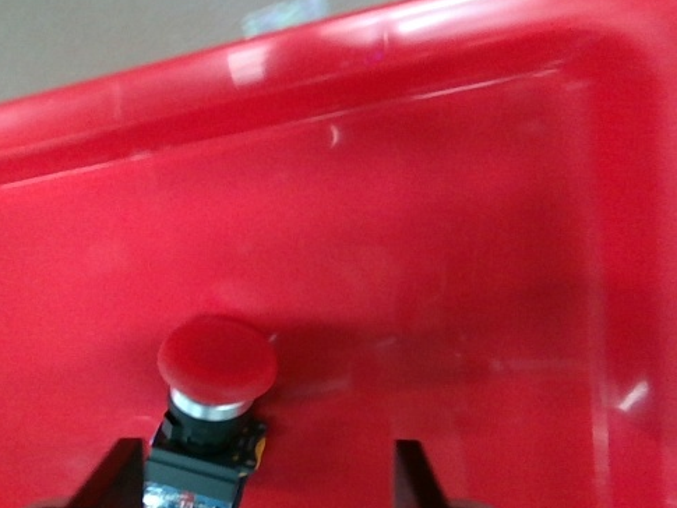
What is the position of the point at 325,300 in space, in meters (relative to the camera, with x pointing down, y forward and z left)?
(0.016, 0.184, 0.005)

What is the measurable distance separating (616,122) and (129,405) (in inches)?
7.59

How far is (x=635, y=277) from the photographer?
0.160 m

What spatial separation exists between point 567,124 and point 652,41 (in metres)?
0.032

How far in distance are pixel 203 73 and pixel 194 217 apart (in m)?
0.054

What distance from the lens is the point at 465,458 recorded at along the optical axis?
0.201 m

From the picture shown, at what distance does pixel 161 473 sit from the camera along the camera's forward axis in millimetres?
175

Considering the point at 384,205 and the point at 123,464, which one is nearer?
the point at 123,464

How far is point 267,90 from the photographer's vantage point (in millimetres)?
143

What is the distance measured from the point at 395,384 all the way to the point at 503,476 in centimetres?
5.5

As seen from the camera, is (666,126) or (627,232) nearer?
(666,126)

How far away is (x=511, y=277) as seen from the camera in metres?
0.175

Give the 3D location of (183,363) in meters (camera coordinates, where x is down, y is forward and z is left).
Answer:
(0.034, 0.166, 0.048)

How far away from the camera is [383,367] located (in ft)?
0.624

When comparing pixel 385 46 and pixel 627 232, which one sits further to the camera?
pixel 627 232

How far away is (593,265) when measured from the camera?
172mm

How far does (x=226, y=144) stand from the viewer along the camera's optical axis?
0.168 m

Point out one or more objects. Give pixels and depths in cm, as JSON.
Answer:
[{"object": "red tray", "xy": [507, 264], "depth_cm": 17.4}, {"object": "red-capped button", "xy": [208, 424], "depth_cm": 16.6}]
